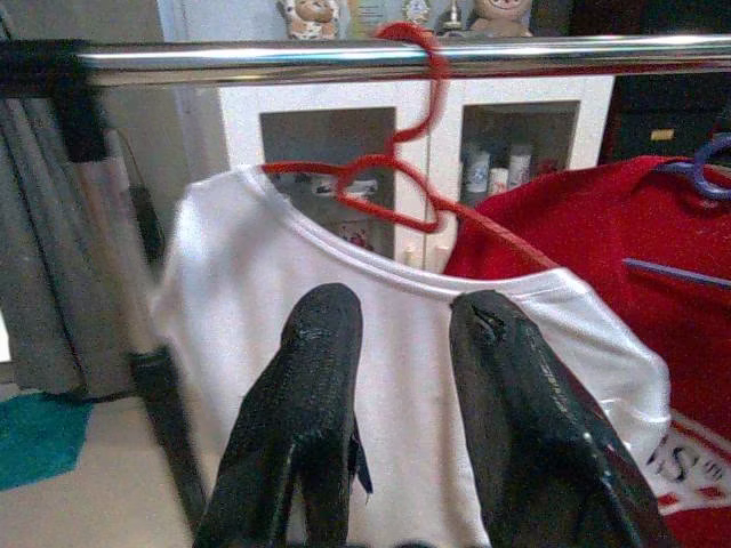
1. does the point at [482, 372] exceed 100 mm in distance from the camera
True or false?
False
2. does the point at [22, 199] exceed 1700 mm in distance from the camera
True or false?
False
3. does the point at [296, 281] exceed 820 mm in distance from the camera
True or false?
False
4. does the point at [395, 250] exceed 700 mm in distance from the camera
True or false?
True
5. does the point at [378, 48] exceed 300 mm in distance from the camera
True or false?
False
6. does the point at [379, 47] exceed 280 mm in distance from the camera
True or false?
False
